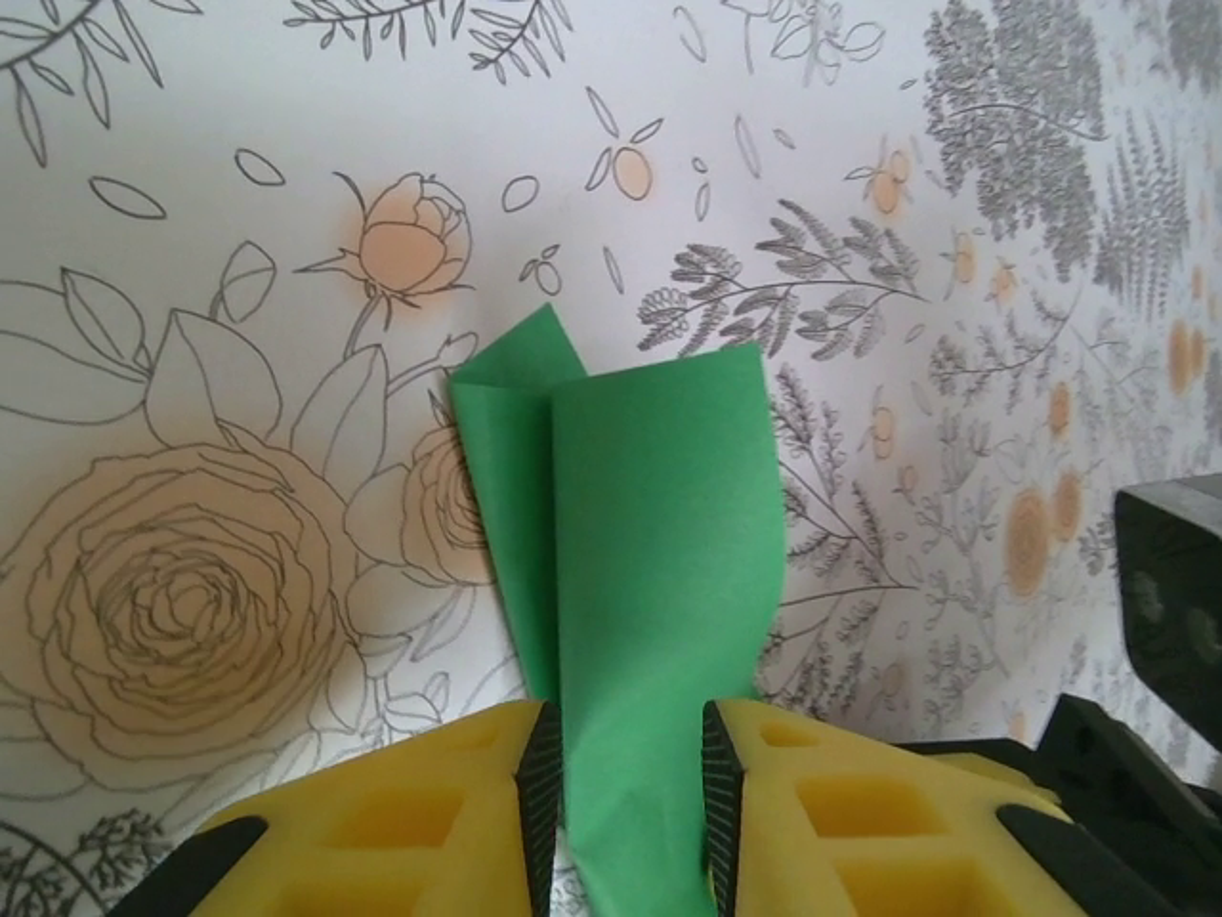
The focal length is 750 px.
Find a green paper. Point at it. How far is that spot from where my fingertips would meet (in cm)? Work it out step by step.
Where the fingertips would meet: at (631, 732), depth ~ 9.4 cm
Green paper: at (652, 459), depth ~ 10.1 cm
Forward = object depth - fingertip depth = 10.1 - 9.4 = 0.7 cm
Right of the fingertips ~ 0.3 cm
Down from the fingertips ~ -3.4 cm
Distance = sqrt(forward**2 + right**2 + down**2) = sqrt(0.7**2 + 0.3**2 + (-3.4)**2) = 3.5 cm
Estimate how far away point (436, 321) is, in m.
0.110
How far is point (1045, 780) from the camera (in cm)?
15.1
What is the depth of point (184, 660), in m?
0.089
